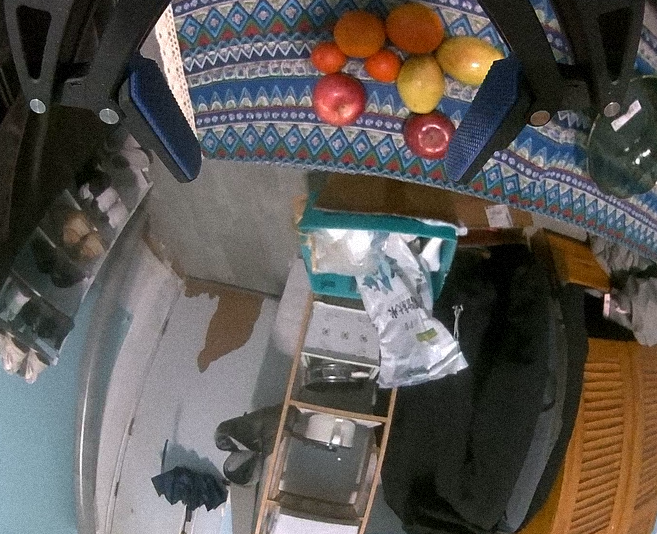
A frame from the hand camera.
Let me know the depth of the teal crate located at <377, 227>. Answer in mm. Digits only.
613

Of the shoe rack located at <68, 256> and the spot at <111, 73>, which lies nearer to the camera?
spot at <111, 73>

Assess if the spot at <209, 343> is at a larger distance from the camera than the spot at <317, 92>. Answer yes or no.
Yes

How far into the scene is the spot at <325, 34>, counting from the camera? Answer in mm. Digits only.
300

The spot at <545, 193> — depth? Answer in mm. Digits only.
402

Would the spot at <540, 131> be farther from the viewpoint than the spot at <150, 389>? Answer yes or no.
No

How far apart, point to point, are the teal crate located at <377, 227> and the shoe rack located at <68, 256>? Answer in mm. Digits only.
1035

